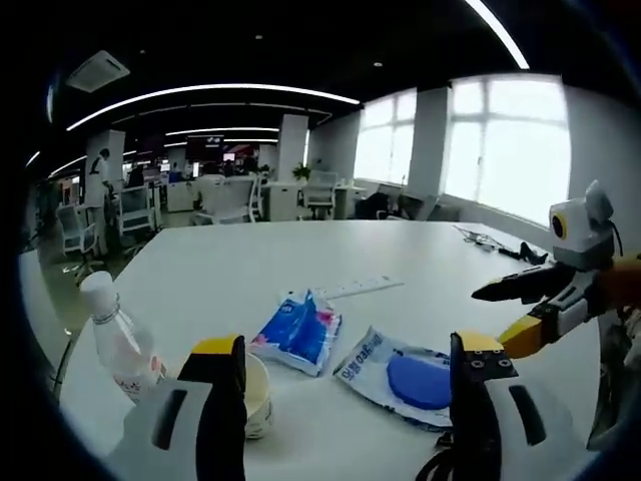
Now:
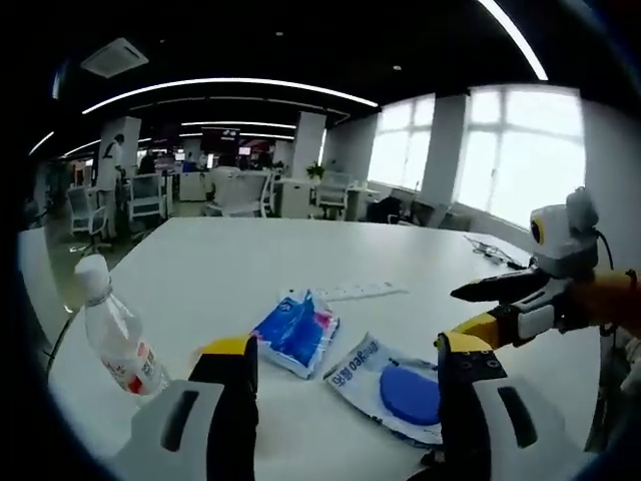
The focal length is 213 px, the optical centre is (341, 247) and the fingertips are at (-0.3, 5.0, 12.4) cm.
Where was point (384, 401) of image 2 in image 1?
[393, 390]
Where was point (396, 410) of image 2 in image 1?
[406, 397]
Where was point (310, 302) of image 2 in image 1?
[312, 301]
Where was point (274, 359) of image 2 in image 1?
[283, 359]
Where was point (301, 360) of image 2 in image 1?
[309, 358]
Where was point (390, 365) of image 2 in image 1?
[395, 355]
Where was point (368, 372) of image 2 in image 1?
[374, 364]
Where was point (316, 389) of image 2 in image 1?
[327, 385]
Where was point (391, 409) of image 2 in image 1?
[401, 397]
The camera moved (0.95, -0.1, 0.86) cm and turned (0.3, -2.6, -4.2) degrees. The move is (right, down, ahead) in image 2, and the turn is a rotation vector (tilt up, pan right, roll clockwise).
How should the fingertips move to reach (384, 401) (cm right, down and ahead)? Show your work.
Same point in image 1: (393, 390)
Lens distortion: too large to triangulate
Depth by eye ≈ 19.4 cm
Right of the camera ≈ 4.9 cm
Down from the camera ≈ 17.7 cm
From the fingertips = (right, down, depth) − fingertips = (4.9, 17.7, 19.4) − (-0.3, 5.0, 12.4) = (5.2, 12.7, 7.0) cm
Between the fingers? no
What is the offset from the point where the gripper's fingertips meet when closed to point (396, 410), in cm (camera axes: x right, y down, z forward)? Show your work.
Same point in image 1: (406, 397)
Lens distortion: too large to triangulate
Depth by eye ≈ 18.0 cm
Right of the camera ≈ 6.1 cm
Down from the camera ≈ 18.2 cm
From the fingertips = (right, down, depth) − fingertips = (6.1, 18.2, 18.0) − (-0.3, 5.0, 12.4) = (6.4, 13.2, 5.6) cm
Between the fingers? no
